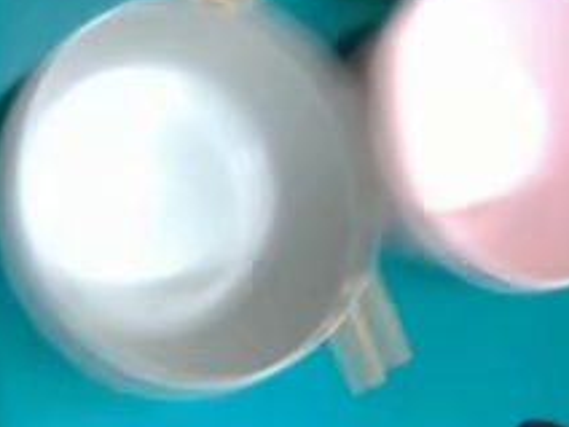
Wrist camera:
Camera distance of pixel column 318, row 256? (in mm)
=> 299
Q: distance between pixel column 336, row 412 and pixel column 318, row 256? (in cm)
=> 6.8
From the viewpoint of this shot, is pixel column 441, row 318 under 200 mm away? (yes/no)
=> no
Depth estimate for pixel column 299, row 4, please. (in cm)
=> 34.3
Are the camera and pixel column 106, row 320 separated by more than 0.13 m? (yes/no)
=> yes
